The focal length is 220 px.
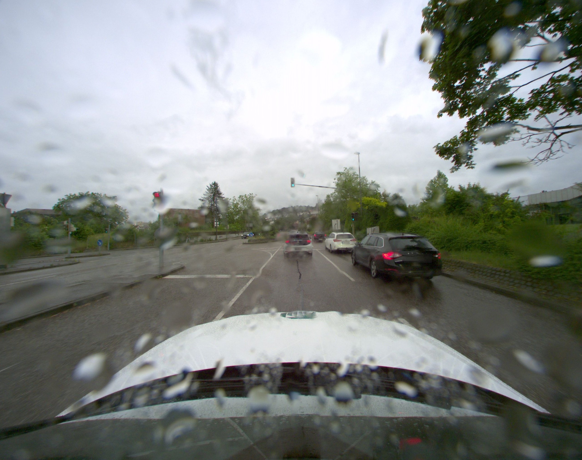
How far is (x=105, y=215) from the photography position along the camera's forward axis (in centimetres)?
6288

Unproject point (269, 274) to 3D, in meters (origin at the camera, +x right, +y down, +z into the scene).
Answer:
(-0.75, 1.59, 7.92)

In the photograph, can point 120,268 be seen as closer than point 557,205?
No

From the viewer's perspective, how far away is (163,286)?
6.55 m

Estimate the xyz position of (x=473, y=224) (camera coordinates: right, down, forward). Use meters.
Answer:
(11.00, -0.36, 13.01)

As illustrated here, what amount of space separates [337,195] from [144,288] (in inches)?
1891

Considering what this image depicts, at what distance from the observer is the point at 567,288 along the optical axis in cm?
442

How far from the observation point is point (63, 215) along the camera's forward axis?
56.5 metres

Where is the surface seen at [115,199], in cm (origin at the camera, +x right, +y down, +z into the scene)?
(-5417, -925, 6853)

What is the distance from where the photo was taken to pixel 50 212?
64.1m

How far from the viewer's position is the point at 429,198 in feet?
131

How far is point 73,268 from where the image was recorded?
11.3 meters

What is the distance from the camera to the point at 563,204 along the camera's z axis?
5224mm

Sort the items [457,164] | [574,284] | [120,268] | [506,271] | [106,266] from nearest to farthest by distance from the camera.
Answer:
[574,284] < [506,271] < [457,164] < [120,268] < [106,266]

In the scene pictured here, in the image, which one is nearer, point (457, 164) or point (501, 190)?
point (457, 164)

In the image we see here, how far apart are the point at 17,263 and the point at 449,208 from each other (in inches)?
1069

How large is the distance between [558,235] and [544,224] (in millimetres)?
985

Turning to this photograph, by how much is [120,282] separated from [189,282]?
1973 millimetres

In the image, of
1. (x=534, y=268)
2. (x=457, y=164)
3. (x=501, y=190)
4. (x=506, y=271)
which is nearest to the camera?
(x=534, y=268)

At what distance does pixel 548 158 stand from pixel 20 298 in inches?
611

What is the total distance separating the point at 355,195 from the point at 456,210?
31.5 m

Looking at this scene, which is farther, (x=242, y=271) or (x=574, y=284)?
(x=242, y=271)

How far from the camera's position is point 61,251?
26717 millimetres
